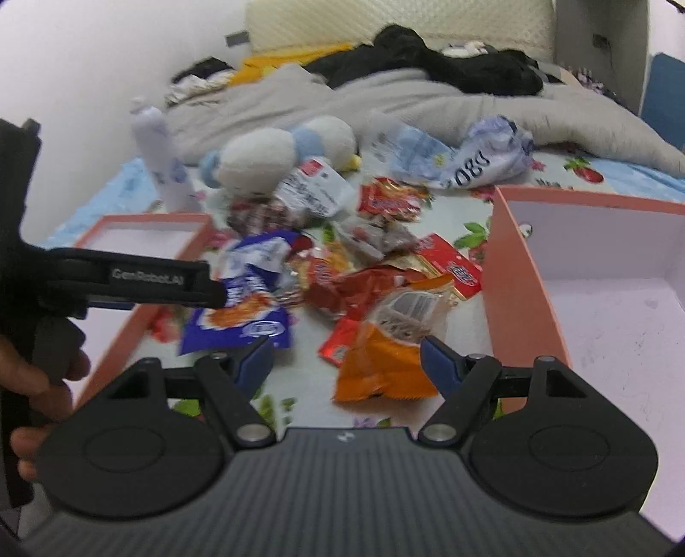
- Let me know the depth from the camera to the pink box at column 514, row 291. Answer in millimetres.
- 214 millimetres or so.
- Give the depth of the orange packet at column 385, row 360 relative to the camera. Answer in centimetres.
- I'd estimate 21.8 centimetres.
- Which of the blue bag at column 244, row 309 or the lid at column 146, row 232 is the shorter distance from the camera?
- The blue bag, I think.
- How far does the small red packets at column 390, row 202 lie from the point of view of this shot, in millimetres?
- It's 427 millimetres away.
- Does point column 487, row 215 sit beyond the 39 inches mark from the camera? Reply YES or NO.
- NO
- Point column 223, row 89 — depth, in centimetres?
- 147.7 centimetres or so.
